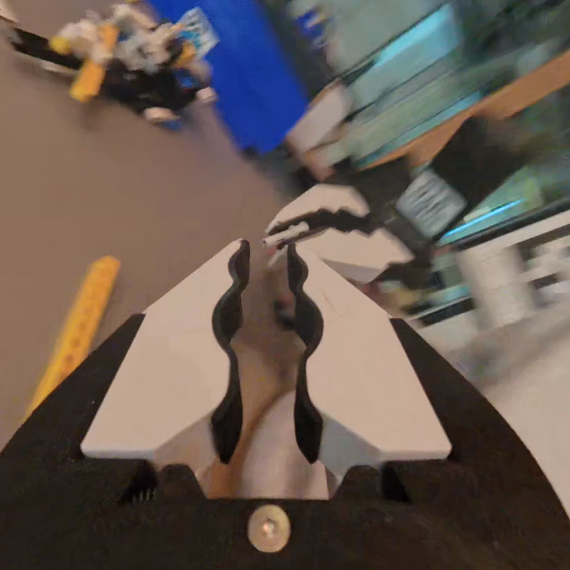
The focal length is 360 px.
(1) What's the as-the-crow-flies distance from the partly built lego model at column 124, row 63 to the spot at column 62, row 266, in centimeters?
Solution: 18.0
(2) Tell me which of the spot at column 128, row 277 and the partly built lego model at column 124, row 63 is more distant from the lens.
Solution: partly built lego model at column 124, row 63
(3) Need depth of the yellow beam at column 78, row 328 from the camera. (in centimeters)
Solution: 14.8
